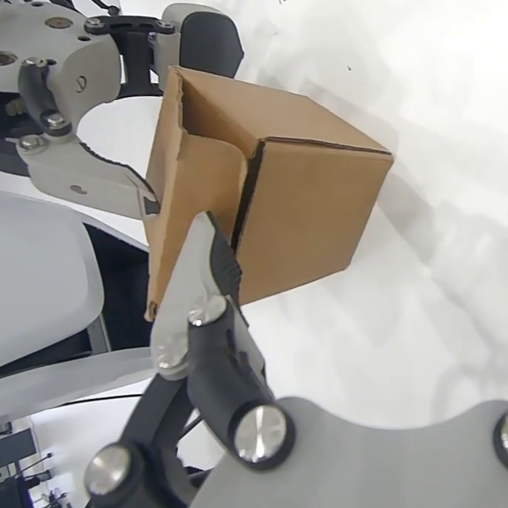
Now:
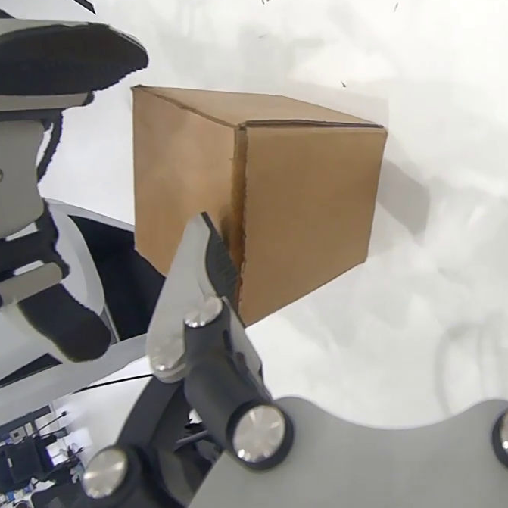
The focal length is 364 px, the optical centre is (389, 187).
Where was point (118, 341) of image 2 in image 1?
[110, 351]
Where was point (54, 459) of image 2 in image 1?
[36, 503]
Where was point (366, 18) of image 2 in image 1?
[370, 10]
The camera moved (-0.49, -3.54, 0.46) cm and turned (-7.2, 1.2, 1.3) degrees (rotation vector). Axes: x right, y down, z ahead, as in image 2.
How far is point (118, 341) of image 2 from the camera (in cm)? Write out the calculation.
Match in image 1: (110, 351)
Lens distortion: too large to triangulate
Depth by eye ≈ 43.4 cm
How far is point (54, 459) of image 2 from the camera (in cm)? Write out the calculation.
Match in image 1: (36, 503)
Lens distortion: too large to triangulate
Depth by eye ≈ 428.8 cm
